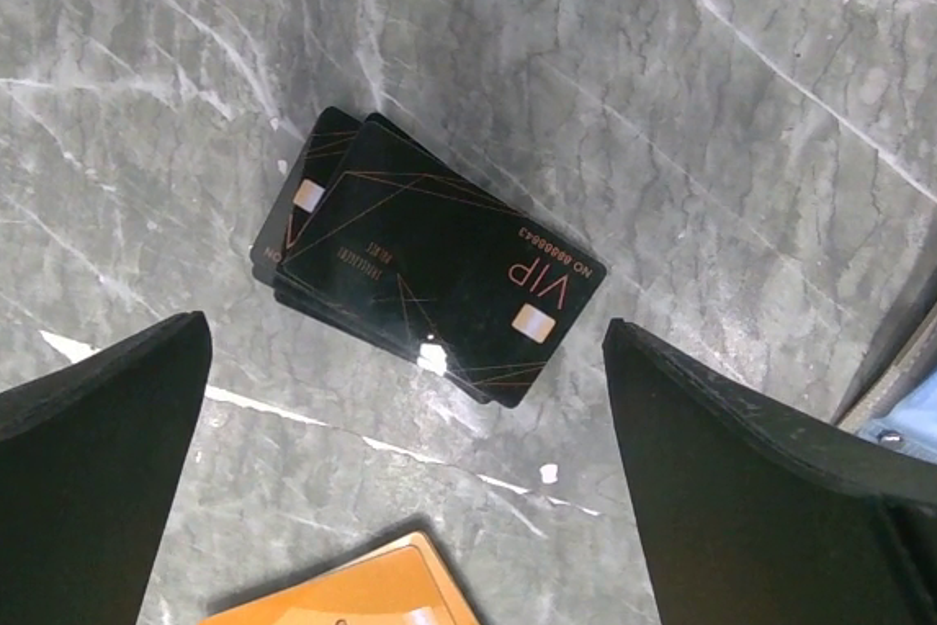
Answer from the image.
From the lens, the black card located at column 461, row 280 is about 0.22 m away.
